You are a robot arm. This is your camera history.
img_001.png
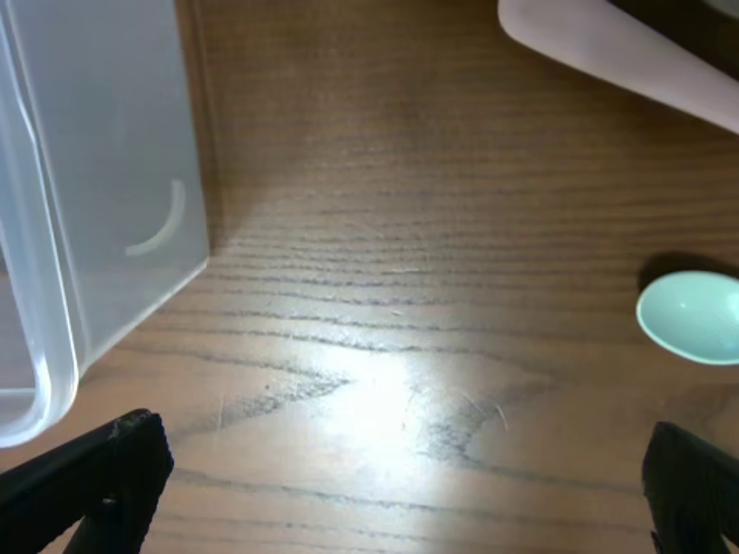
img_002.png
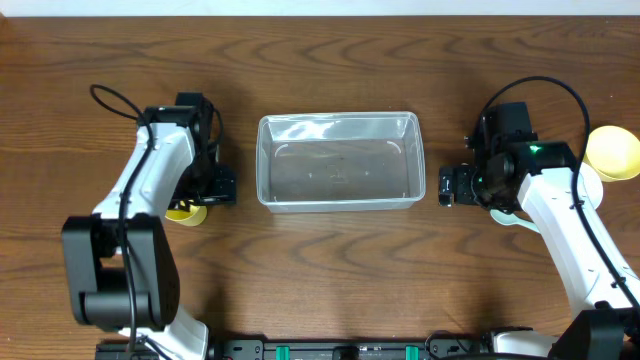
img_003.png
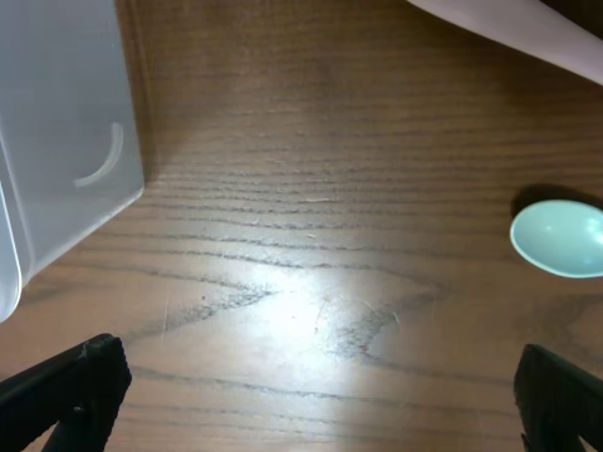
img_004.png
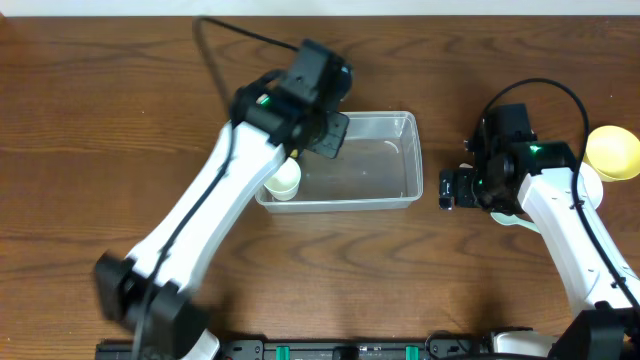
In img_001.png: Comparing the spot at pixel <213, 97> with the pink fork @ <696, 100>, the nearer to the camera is the pink fork @ <696, 100>.
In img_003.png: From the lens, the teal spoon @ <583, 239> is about 17.2 centimeters away.
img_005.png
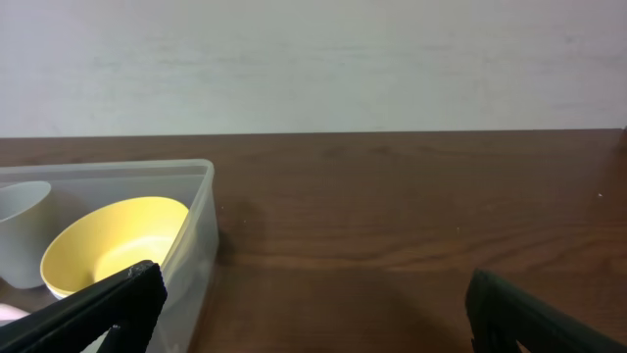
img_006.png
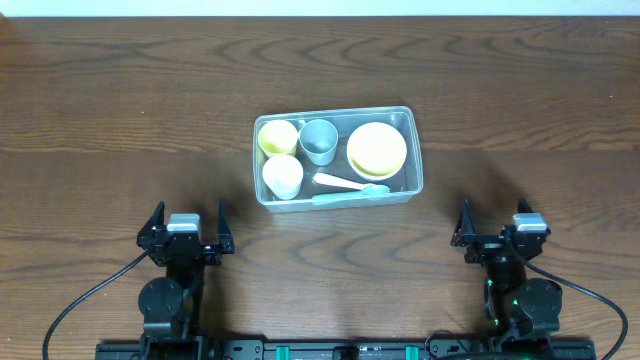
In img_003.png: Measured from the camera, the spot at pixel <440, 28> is 15.9 centimeters away.
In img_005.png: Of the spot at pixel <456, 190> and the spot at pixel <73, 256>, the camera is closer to the spot at pixel <73, 256>.
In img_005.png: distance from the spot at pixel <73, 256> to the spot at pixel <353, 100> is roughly 45.9 centimeters
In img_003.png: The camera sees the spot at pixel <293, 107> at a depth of 17.7 centimeters.
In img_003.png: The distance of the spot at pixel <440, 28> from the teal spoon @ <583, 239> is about 10.9 centimeters.
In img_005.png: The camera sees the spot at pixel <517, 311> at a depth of 7.2 centimeters.
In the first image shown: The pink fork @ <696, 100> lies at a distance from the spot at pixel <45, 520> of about 19.4 centimeters.
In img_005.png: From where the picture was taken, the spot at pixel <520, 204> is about 40.0 centimeters away.
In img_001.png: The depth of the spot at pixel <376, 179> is 18.5 centimeters.
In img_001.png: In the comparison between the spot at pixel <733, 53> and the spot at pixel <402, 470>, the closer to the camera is the spot at pixel <733, 53>.
